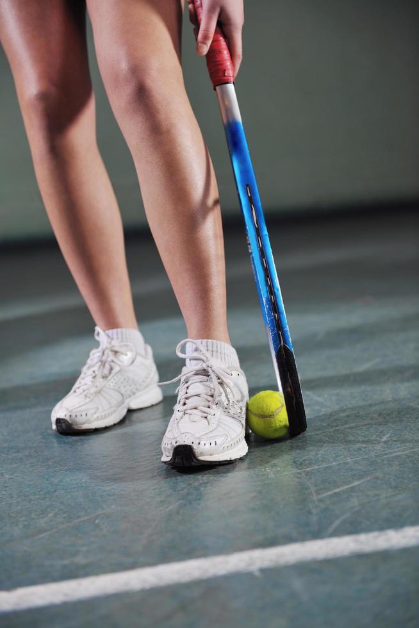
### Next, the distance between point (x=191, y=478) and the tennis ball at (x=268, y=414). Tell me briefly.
The straight-line distance between point (x=191, y=478) and the tennis ball at (x=268, y=414) is 0.16 m.

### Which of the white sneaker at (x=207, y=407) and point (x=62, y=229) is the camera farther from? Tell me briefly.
For the white sneaker at (x=207, y=407) versus point (x=62, y=229), the deeper object is point (x=62, y=229).

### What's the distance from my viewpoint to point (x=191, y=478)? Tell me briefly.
The range from the camera to point (x=191, y=478) is 1.38 m.

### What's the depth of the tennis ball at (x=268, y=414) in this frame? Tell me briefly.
From where the picture was taken, the tennis ball at (x=268, y=414) is about 1.48 m away.

